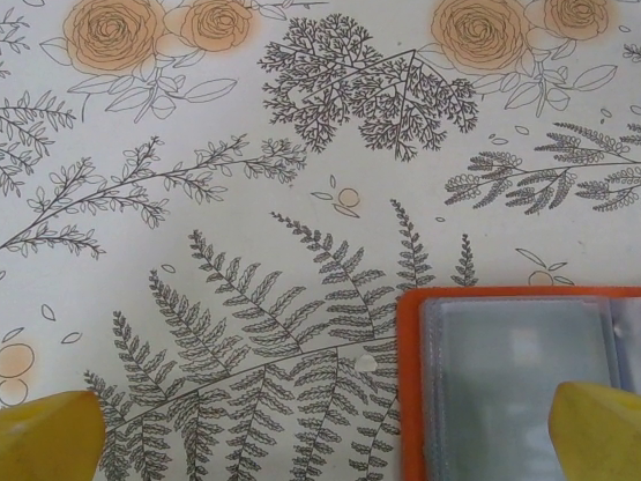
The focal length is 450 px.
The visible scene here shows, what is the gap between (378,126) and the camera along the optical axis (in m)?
0.171

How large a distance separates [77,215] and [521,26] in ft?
0.615

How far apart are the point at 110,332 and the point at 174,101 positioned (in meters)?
0.088

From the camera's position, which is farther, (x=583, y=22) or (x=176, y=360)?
(x=583, y=22)

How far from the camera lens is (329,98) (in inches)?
6.82

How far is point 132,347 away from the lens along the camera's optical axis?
14.9 cm

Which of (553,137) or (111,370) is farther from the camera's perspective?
(553,137)

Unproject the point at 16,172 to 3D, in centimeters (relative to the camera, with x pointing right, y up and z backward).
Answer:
(-11.2, 2.5, -16.3)

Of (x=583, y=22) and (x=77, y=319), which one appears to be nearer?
(x=77, y=319)

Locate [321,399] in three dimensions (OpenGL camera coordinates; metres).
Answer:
(0.000, -0.052, -0.146)

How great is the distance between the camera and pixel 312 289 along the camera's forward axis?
15.5 cm

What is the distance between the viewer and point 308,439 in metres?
0.143

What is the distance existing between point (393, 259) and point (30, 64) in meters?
0.159

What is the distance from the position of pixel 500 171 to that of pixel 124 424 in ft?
0.516

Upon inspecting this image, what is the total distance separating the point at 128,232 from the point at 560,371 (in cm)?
15.1

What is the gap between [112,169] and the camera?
0.539ft

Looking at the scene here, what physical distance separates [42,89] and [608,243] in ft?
0.720

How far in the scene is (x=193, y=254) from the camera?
157mm

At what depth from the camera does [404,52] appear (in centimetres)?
17.9

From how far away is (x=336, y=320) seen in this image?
0.501ft

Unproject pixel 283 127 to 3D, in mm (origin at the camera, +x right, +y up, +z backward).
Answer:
(-14, 42, -170)
